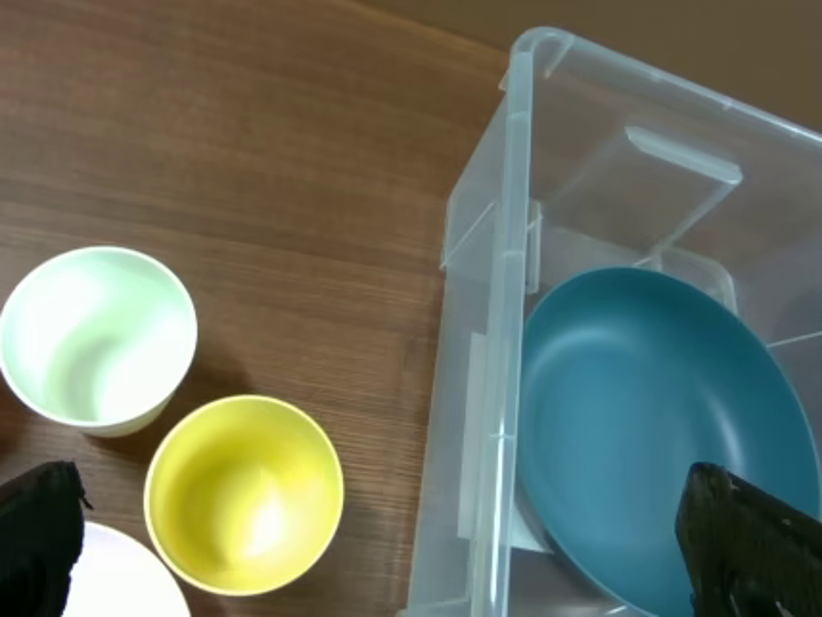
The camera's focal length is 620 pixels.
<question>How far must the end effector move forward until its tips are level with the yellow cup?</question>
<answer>about 6.5 in</answer>
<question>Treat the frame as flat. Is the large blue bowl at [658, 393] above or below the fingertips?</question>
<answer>above</answer>
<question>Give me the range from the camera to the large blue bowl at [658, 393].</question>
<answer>about 15.6 in</answer>
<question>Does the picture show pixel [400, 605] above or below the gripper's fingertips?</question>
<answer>below</answer>
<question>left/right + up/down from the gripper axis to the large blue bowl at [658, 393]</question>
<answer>6.9 in right and 6.8 in down</answer>
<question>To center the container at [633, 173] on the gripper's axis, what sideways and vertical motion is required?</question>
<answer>6.3 in right and 1.9 in down</answer>
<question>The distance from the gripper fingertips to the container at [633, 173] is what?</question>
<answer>about 14.3 in</answer>
